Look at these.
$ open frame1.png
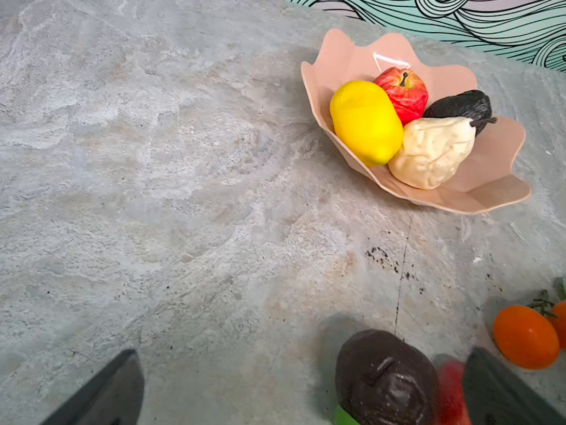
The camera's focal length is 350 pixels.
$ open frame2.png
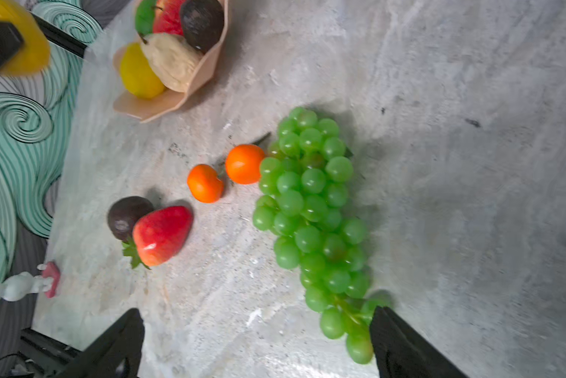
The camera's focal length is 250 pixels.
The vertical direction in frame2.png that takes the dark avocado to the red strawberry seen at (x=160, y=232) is down.
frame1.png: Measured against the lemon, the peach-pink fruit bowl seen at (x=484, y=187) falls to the right in the image.
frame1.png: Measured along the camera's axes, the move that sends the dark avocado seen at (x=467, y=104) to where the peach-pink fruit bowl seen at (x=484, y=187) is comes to 1 centimetre right, 8 centimetres down and 1 centimetre back.
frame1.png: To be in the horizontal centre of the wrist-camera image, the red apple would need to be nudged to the left.
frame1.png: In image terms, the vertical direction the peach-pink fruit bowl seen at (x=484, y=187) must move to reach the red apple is up.
